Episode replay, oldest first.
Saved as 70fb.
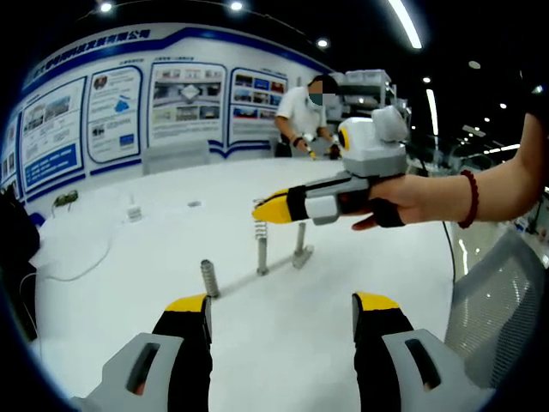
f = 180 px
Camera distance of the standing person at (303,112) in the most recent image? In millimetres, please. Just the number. 1361
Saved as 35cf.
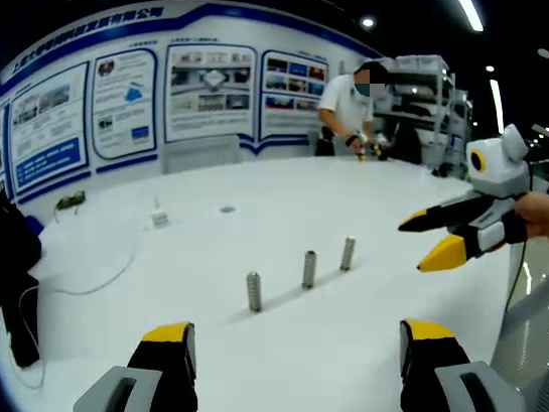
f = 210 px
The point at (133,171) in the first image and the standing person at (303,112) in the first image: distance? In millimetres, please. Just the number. 1888
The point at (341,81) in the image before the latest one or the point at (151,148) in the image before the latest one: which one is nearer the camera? point at (151,148) in the image before the latest one
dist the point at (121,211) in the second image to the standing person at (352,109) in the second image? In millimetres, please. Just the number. 1517
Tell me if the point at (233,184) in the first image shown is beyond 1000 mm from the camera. no
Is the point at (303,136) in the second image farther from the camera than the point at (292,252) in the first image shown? yes
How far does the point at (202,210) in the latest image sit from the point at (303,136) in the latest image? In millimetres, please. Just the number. 2358
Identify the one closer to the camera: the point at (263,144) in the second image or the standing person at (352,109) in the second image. standing person at (352,109) in the second image
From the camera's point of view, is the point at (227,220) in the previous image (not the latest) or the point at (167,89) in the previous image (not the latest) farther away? point at (167,89) in the previous image (not the latest)
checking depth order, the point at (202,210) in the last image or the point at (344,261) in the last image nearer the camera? point at (344,261) in the last image
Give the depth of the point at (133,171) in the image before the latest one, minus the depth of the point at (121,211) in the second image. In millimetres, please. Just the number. 987
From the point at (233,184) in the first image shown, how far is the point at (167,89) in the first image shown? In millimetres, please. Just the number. 1809
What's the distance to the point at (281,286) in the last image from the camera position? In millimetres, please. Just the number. 284
